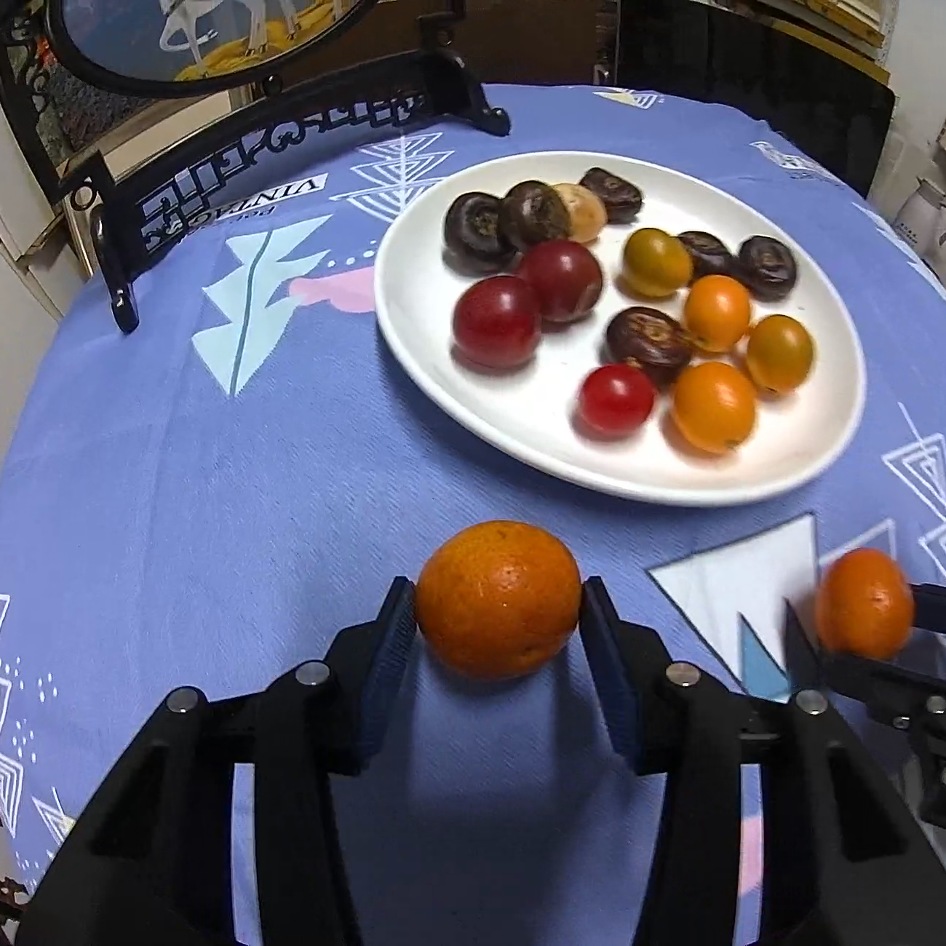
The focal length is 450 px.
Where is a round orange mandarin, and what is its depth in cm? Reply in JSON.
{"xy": [500, 597], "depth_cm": 10.2}
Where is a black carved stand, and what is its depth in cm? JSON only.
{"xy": [211, 189], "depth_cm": 26.5}
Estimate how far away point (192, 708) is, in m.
0.06
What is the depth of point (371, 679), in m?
0.08
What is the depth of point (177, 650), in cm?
14.4
